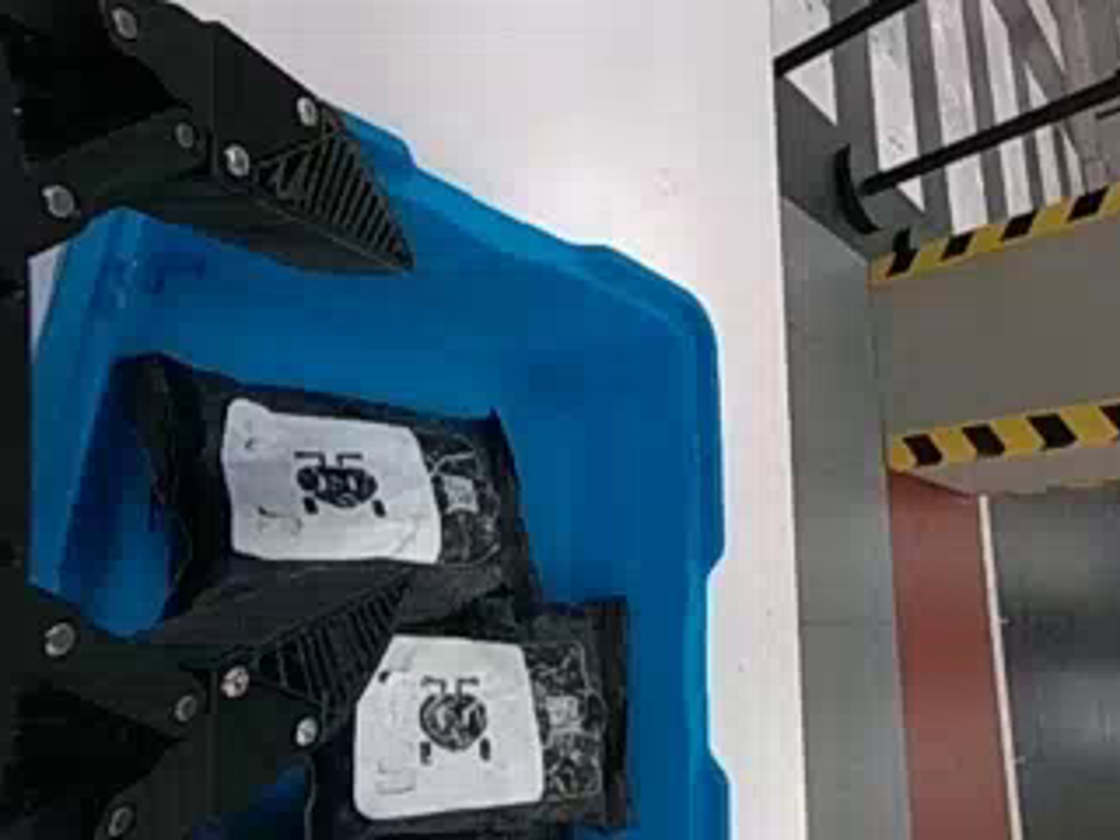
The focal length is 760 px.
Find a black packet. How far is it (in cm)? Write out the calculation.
Location: (306, 477)
Endpoints: (155, 486), (516, 496)
Size in the image = √((516 - 155)² + (496 - 486)²) = 361 px
Actual size ≈ 11.9 cm
Distance = focal length · actual size / size in the image = 760 · 11.9 / 361 = 25.1 cm
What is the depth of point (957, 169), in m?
3.64
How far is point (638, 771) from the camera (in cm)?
30.7
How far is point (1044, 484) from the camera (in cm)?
267.0
